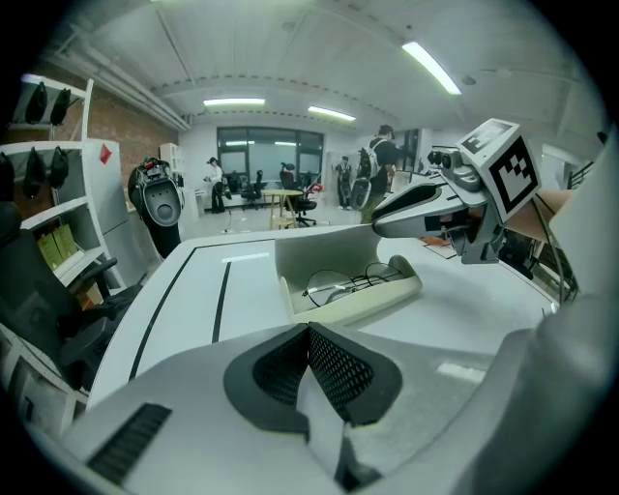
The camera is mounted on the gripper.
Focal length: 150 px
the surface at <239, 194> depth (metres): 4.01
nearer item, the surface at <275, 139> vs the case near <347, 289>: case near <347, 289>
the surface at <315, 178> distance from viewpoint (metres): 4.90
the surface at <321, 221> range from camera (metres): 3.16
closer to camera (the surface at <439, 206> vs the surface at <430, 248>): surface at <439, 206>
